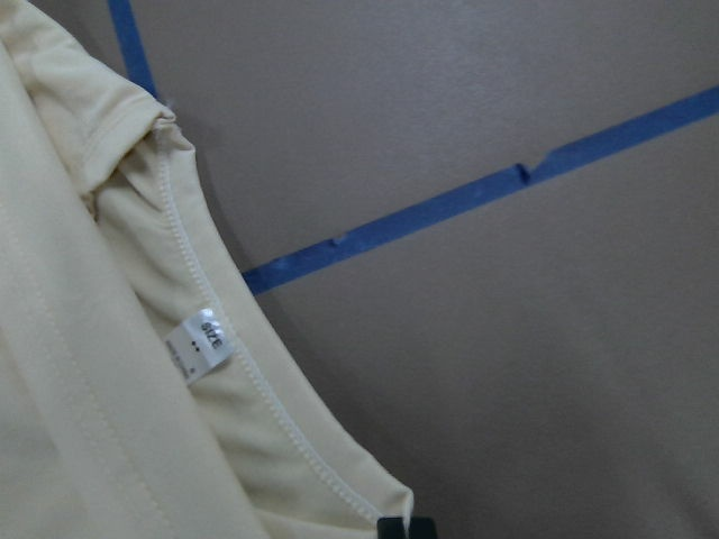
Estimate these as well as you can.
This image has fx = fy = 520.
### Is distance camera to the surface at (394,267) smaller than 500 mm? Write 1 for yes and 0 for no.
1

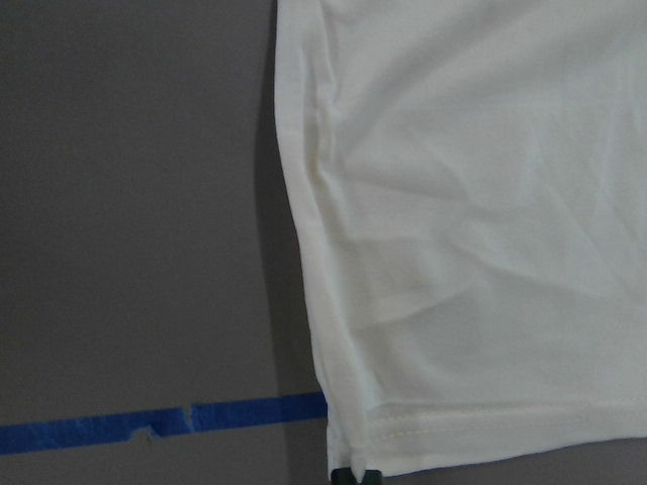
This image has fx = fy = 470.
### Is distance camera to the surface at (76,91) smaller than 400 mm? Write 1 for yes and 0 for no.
1

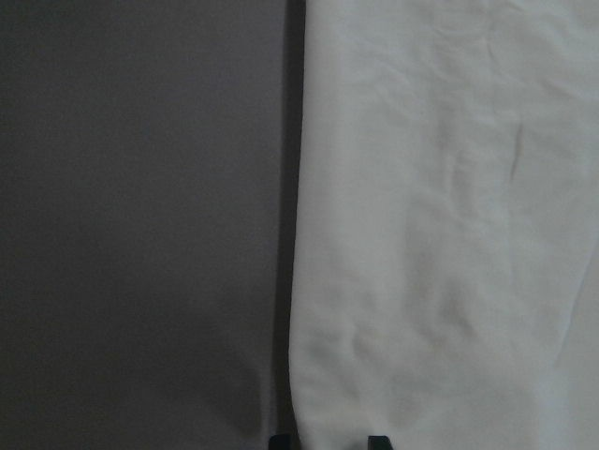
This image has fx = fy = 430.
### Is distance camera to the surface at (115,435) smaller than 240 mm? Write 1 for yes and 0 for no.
1

